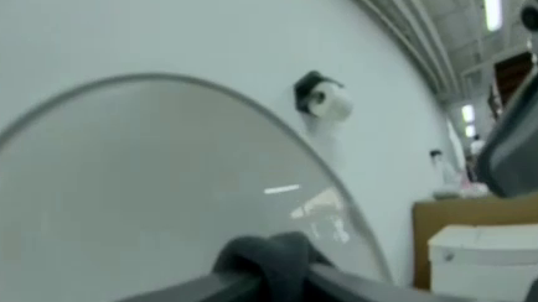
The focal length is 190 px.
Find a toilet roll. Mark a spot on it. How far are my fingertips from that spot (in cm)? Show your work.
Where the fingertips would meet: at (293, 258), depth ≈ 11.0 cm
Toilet roll: at (330, 100), depth ≈ 48.6 cm
Ahead = object depth − fingertip depth = 48.6 − 11.0 = 37.6 cm
Right of the fingertips ≈ 13.0 cm
Down from the fingertips ≈ -25.2 cm
Total distance = √(ahead² + right² + down²) = √(37.6² + 13.0² + (-25.2)²) = 47.1 cm
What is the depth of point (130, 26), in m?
0.309
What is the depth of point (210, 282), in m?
0.074
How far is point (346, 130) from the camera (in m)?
0.698
